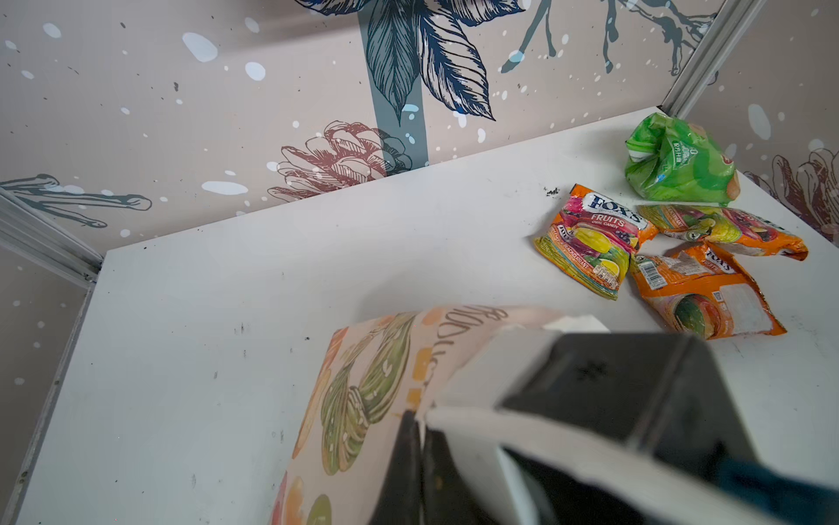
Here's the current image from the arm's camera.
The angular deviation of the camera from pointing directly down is 33°.
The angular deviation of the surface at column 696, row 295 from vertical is 75°.
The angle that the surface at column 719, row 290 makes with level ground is 13°.
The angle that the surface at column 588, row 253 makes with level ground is 16°.
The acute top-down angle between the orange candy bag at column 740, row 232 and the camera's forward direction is 55°.
